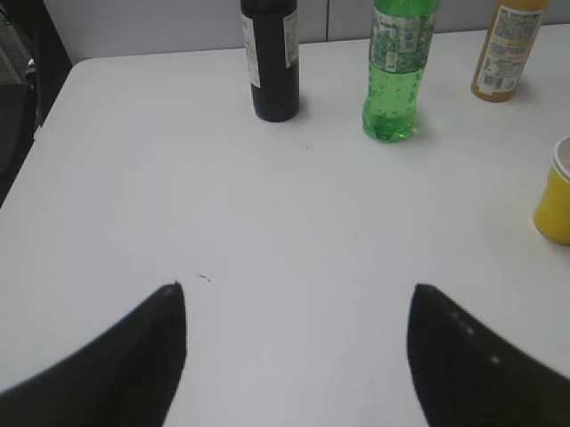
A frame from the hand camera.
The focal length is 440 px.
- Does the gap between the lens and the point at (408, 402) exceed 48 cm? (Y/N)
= N.
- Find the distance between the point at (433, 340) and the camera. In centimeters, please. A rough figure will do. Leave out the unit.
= 10
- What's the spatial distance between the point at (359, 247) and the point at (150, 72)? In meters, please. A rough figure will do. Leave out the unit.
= 0.39
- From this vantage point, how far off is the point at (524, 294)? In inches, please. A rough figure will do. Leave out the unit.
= 14
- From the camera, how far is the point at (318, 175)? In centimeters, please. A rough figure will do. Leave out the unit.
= 45
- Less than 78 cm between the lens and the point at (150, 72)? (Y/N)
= Y.
